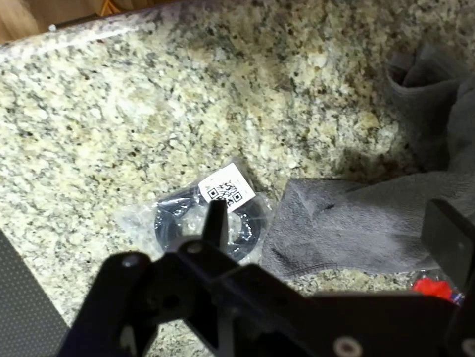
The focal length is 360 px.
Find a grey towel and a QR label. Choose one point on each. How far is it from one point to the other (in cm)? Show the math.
Grey towel: pixel (352, 223), depth ≈ 38.3 cm
QR label: pixel (225, 186), depth ≈ 41.7 cm
Gap across the image ≈ 14.2 cm
Depth gap = 41.7 - 38.3 = 3.4 cm
Distance = sqrt(gap across the image^2 + depth gap^2) = sqrt(14.2^2 + 3.4^2) = 14.6 cm
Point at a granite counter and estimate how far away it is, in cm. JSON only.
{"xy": [90, 114], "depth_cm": 39.7}
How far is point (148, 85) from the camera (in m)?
0.388
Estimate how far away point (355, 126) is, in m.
0.430
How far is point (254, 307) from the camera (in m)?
0.083
